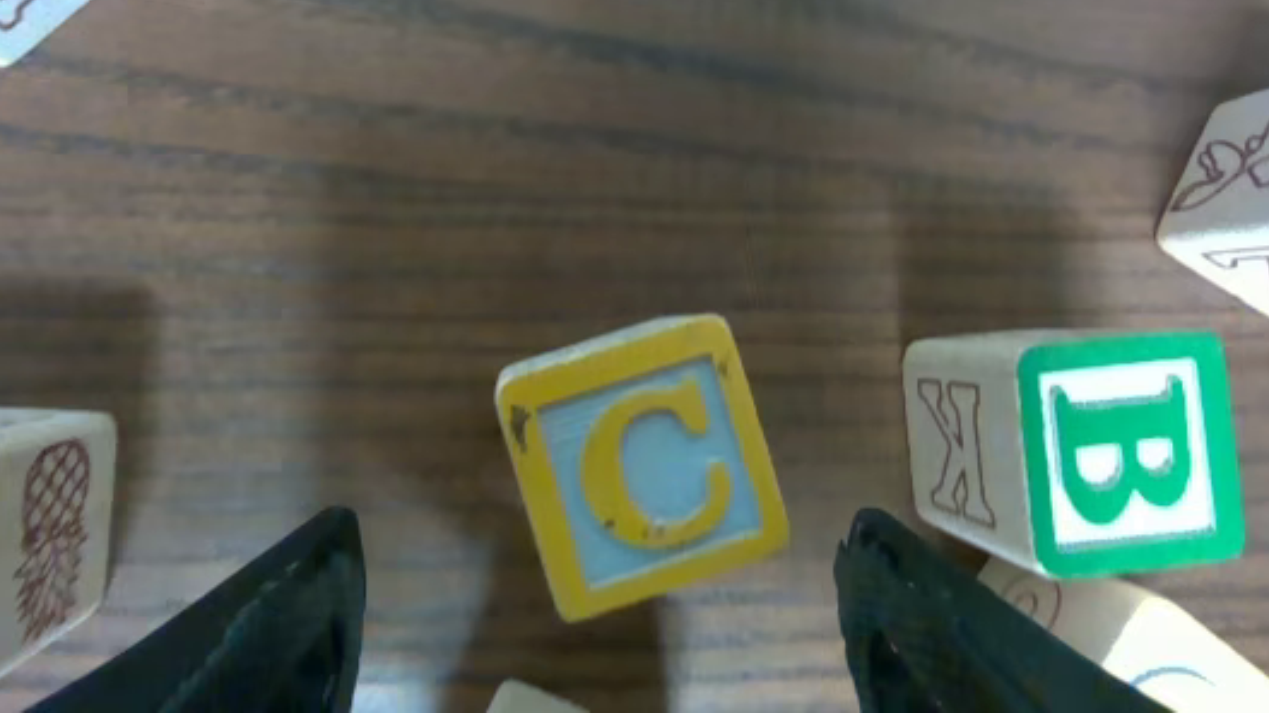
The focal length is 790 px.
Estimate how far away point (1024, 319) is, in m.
0.13
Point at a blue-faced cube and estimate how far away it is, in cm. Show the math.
Pixel: (629, 425)
Opposite edges: (603, 338), (679, 584)
Apparent span = sqrt((679 - 603)^2 + (584 - 338)^2) = 257 px
Real span ≈ 3.0 cm
Distance from the camera = focal length * real span / apparent span = 790 * 3.0 / 257 = 9.2 cm
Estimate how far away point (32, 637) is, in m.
0.10
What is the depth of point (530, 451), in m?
0.09
